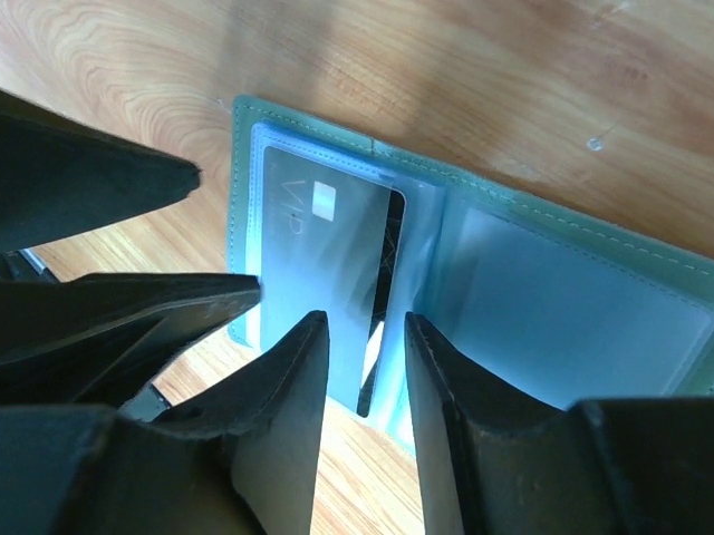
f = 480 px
Which is the closer of the two, the surface at x=212, y=398 or the card holder located at x=582, y=301?
the surface at x=212, y=398
Which is the closer of the two, the surface at x=337, y=303 or the surface at x=447, y=223?
the surface at x=447, y=223
Which is the closer of the two, the surface at x=559, y=122 or the surface at x=318, y=498?
the surface at x=559, y=122
distance camera the surface at x=6, y=26
25.3 centimetres
Give me the range from the camera to the surface at x=175, y=256.
23.1 centimetres
Report the point-to-point distance between the card holder located at x=582, y=301 and the surface at x=6, y=26.
30.6 centimetres
